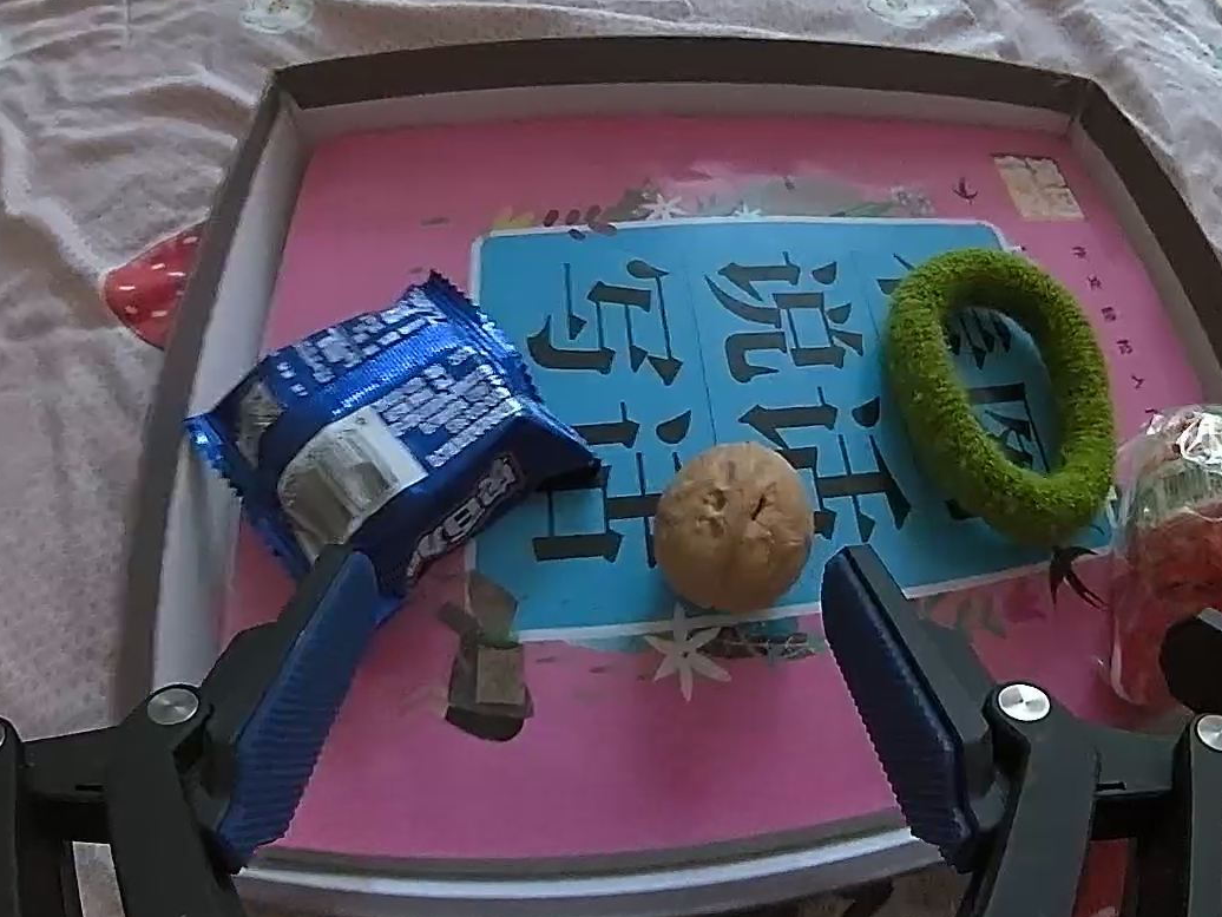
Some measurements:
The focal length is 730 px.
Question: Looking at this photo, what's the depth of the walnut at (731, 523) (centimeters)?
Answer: Roughly 13.7 centimeters.

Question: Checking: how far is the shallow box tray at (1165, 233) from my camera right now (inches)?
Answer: Roughly 7.8 inches.

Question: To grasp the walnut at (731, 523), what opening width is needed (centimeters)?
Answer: Roughly 3.3 centimeters.

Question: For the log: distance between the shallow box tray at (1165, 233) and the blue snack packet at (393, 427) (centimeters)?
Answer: Roughly 25.4 centimeters.

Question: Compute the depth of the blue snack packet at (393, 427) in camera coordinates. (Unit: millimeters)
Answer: Roughly 146 millimeters.

